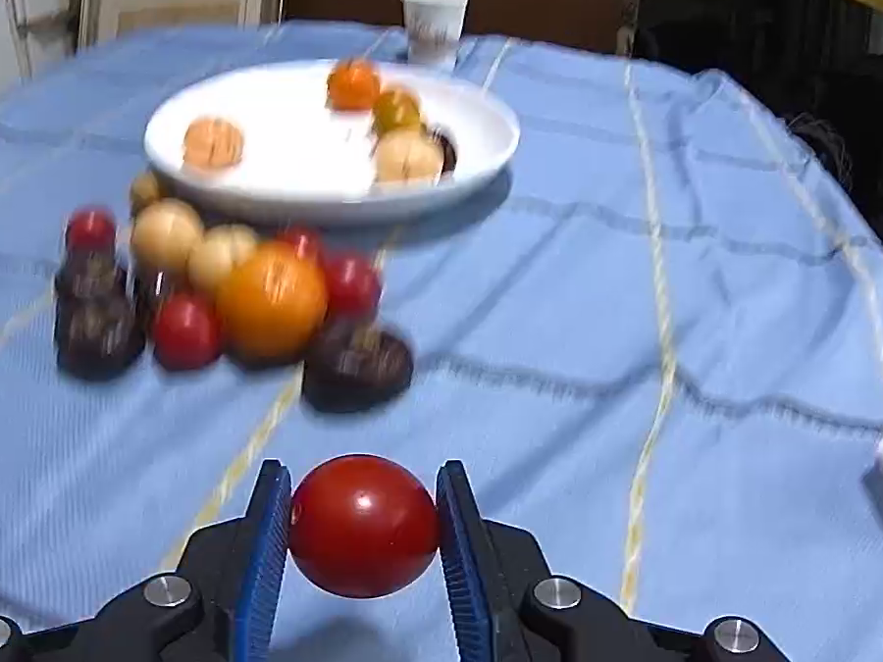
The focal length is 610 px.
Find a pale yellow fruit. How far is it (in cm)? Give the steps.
Location: (227, 244)
Endpoints: (190, 283), (246, 226)
Span in the image = sqrt((246 - 190)^2 + (283 - 226)^2) = 80 px
Real span: about 3.8 cm
Distance = focal length * real span / span in the image = 610 * 3.8 / 80 = 29.0 cm
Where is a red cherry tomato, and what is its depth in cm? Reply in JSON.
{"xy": [363, 523], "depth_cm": 10.8}
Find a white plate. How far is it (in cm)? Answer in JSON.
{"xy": [303, 164], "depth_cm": 39.9}
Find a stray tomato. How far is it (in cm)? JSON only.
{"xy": [352, 280], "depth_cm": 27.0}
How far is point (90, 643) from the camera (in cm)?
6.1
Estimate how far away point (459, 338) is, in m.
0.273
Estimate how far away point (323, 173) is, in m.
0.388
